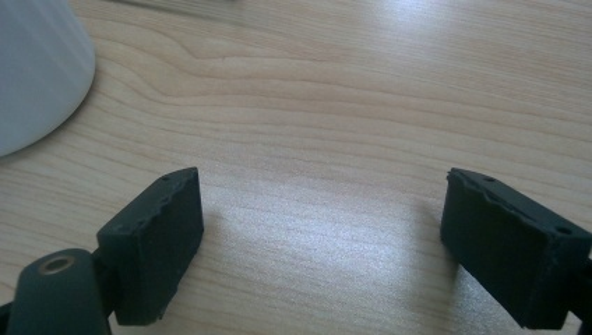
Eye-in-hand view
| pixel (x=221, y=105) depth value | 5 inches |
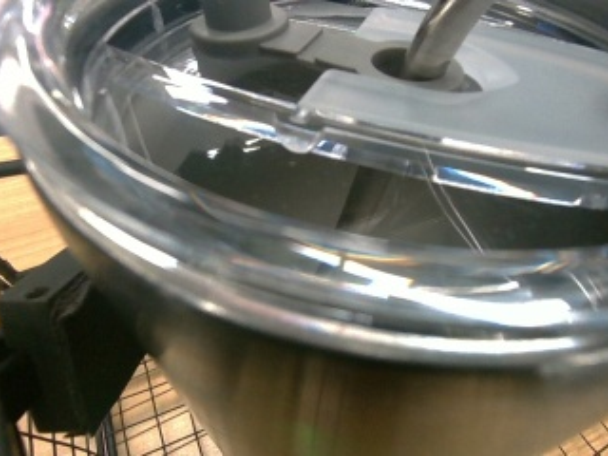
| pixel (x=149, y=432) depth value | 7 inches |
